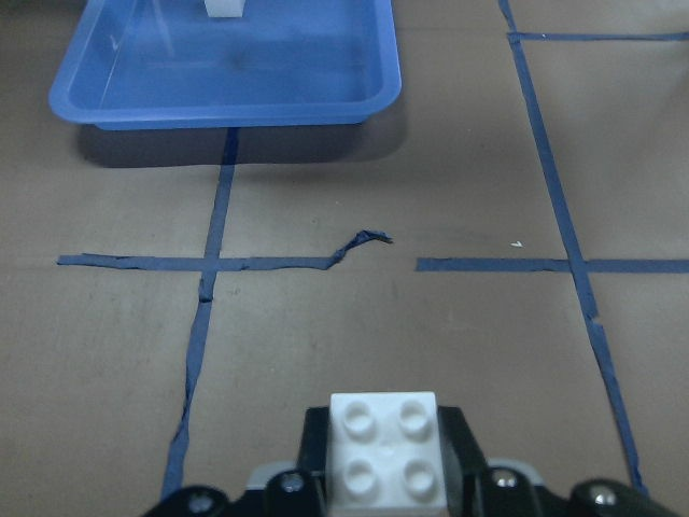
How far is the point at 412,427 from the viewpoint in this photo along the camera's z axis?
0.146m

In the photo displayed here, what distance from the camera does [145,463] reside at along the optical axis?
0.265 m

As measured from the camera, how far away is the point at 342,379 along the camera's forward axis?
0.945 feet

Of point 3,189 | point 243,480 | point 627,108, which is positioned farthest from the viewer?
point 627,108

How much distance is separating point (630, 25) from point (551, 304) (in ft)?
1.047

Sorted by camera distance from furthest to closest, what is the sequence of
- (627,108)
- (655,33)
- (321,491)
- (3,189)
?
1. (655,33)
2. (627,108)
3. (3,189)
4. (321,491)

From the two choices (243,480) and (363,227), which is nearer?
(243,480)

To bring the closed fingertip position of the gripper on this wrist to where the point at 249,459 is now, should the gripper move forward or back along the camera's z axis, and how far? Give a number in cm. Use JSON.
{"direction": "forward", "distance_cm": 10.6}

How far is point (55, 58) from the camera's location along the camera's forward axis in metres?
0.447

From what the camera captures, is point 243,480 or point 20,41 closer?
point 243,480

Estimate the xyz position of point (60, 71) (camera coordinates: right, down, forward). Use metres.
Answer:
(-0.221, -0.145, 0.386)

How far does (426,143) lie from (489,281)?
125 mm

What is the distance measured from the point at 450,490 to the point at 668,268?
0.268m

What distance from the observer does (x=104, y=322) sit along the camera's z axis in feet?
1.011

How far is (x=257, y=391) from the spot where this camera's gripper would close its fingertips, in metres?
0.141

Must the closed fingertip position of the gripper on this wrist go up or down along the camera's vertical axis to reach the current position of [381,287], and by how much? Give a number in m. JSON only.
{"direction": "up", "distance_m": 0.039}

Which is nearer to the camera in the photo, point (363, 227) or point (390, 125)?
point (363, 227)

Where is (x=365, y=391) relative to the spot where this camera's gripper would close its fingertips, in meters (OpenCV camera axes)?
(-0.001, 0.018, 0.124)

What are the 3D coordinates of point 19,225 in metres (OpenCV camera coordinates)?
(-0.227, -0.023, 0.347)

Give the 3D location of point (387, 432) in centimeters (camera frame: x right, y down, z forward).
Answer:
(1.2, 5.1, 14.6)

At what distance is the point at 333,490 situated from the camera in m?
0.137

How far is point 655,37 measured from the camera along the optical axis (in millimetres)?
453

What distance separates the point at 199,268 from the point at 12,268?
0.124 meters

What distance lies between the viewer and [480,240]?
13.29 inches

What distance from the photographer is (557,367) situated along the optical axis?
0.954ft

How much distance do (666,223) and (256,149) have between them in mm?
298
